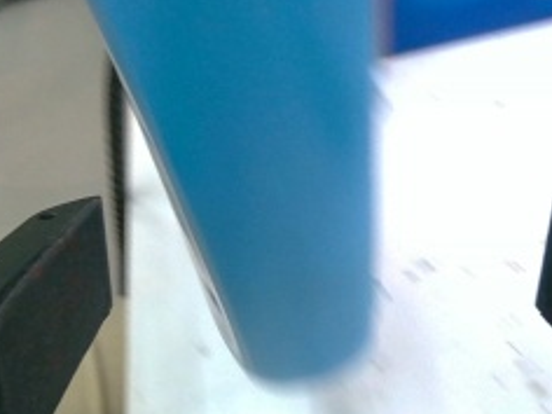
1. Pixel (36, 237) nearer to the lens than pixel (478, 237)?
yes
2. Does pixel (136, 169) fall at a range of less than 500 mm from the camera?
yes
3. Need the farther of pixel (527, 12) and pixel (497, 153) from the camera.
Between pixel (497, 153) and pixel (527, 12), the one that lies farther from the camera is pixel (527, 12).
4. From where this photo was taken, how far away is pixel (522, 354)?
Pixel (522, 354) has a depth from the camera of 226 mm.
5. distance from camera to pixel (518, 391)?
Pixel (518, 391) is at a depth of 217 mm.
